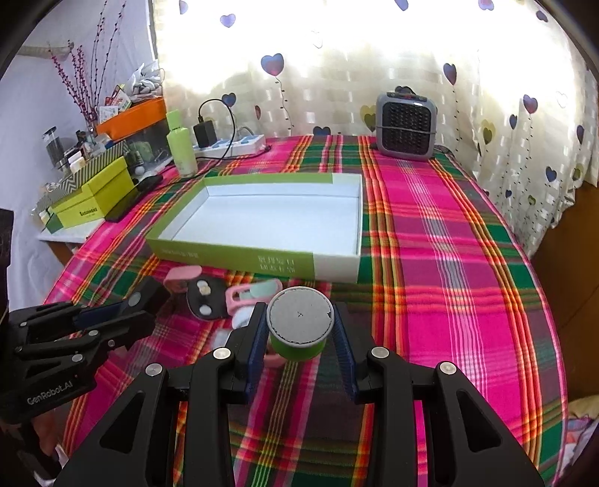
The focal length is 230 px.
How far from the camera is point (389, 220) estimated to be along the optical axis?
257 millimetres

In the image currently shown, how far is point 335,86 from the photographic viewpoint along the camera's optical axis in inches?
18.42

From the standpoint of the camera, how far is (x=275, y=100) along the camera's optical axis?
515 millimetres

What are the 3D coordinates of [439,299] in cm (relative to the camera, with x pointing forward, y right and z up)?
(17.2, 12.5, -4.3)

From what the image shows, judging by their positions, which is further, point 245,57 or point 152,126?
point 152,126

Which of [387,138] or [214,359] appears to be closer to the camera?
[214,359]

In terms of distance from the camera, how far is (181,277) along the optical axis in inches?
7.87

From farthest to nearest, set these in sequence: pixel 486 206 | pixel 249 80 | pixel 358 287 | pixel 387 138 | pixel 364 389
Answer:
1. pixel 249 80
2. pixel 387 138
3. pixel 486 206
4. pixel 358 287
5. pixel 364 389

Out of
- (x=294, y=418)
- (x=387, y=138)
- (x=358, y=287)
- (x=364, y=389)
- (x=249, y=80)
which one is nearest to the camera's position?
(x=364, y=389)

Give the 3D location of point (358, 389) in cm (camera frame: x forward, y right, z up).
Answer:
(6.5, 2.0, -4.6)

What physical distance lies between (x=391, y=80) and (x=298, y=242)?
500mm

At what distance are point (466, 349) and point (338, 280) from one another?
12.9 centimetres

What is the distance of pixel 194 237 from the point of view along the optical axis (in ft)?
0.910

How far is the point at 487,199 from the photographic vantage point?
27.6cm

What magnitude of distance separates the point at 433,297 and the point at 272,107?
58.5 centimetres

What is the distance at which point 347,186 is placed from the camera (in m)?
0.287

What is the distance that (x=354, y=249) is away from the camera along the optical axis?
0.228 meters

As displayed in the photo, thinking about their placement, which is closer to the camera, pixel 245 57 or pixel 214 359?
pixel 214 359

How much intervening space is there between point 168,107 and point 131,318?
669 millimetres

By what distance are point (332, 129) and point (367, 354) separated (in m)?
0.591

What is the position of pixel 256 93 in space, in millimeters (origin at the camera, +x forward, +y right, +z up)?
(510, -111, 428)

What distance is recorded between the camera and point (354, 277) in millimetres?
193

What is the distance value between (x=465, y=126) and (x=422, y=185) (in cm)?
34.3
